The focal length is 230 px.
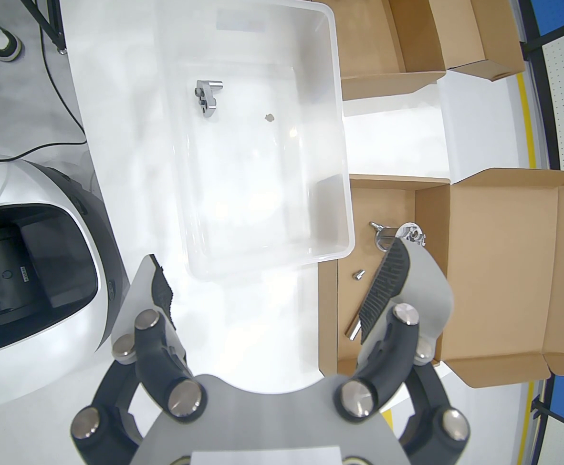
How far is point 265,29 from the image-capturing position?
0.872 ft

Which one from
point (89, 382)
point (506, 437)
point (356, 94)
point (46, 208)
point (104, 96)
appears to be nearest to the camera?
point (104, 96)

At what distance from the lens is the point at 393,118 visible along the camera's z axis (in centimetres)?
40.2

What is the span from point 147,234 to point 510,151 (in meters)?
1.771

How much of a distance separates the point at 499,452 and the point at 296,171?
245.9 cm

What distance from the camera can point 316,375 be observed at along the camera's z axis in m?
0.403

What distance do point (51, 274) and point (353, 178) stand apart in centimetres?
73.8

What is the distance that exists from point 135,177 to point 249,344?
29.3 cm

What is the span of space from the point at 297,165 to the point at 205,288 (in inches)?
9.02

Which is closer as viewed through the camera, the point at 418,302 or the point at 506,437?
the point at 418,302

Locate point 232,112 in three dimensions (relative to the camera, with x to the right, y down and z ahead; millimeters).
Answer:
(-72, -170, 320)

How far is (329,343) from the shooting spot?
351mm

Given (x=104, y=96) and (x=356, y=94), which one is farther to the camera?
(x=356, y=94)

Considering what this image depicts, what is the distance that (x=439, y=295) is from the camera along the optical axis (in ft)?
0.267

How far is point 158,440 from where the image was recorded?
53 mm

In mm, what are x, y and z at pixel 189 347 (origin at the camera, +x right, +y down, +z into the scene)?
(-137, 171, 335)

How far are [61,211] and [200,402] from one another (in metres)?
0.687

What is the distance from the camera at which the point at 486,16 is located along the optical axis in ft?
1.269

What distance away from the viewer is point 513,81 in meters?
1.144

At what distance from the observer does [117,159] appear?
0.286m

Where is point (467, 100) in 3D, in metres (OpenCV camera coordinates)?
(0.948, -0.669, 1.077)

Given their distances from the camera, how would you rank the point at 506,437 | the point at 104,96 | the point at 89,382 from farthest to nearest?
the point at 506,437
the point at 89,382
the point at 104,96

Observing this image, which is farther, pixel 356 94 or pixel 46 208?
pixel 46 208
